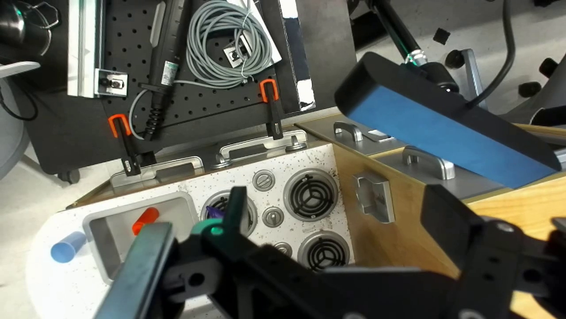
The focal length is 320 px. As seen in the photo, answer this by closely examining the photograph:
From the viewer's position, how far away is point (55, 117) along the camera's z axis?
21.89 inches

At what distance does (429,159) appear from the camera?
18.72 inches

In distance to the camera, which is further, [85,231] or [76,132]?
[85,231]

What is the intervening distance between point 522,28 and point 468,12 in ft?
0.798

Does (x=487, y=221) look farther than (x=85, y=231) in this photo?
No

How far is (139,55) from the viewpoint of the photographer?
21.06 inches

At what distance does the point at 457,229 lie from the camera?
0.407 ft

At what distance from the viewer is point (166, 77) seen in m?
0.532

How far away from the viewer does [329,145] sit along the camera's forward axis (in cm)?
75.7

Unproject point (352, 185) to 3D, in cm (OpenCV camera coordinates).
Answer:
(14.7, 5.5, 68.2)

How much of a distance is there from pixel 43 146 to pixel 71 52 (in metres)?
0.180

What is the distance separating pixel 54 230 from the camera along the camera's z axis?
0.739 metres

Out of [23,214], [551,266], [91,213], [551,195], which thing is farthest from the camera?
[23,214]

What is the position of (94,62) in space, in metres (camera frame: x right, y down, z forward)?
(-0.297, -0.153, 0.513)

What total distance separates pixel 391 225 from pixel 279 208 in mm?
306

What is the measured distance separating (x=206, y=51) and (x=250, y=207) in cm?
36.9

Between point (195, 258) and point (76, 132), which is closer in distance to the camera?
point (195, 258)

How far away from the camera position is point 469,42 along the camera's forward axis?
1312 mm

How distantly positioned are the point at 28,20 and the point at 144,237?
1.876 ft

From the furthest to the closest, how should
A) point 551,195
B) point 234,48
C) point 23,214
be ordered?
point 23,214, point 234,48, point 551,195

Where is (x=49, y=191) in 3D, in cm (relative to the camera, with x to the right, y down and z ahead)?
(-90.5, 12.4, 126.3)

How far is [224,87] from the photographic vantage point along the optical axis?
1.853 feet

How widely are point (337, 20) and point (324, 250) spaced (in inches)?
20.40
